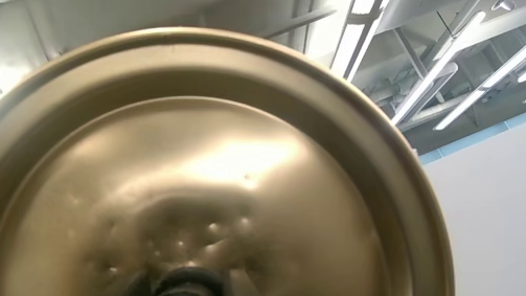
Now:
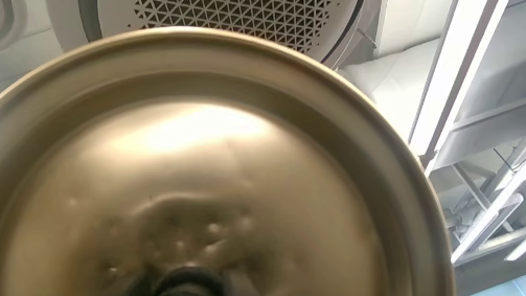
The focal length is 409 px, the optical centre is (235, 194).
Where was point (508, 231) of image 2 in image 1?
[440, 102]
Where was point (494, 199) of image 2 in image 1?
[431, 68]
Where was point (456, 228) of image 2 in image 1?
[393, 98]
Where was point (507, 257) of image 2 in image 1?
[436, 127]
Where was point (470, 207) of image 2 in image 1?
[408, 77]
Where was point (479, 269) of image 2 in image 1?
[410, 138]
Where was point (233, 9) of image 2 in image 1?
out of view
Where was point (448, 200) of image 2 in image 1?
[389, 70]
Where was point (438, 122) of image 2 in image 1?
out of view
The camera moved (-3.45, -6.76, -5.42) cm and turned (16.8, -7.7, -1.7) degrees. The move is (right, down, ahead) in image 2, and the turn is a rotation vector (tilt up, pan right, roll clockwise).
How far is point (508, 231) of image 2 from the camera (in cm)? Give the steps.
In image 1: (440, 102)
Lens distortion: small
With the camera's turn undone = (440, 102) rotated by (-16.8, 7.7, 1.7) degrees = (510, 228)
Disparity in y = 228 - 231 = -3 px, too small to triangulate
Depth by eye: about 504.7 cm
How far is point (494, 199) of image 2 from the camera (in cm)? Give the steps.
In image 1: (431, 68)
Lens distortion: small
With the camera's turn undone = (431, 68) rotated by (-16.8, 7.7, 1.7) degrees = (495, 194)
Disparity in y = 194 - 199 = -5 px, too small to triangulate
Depth by eye: about 428.5 cm
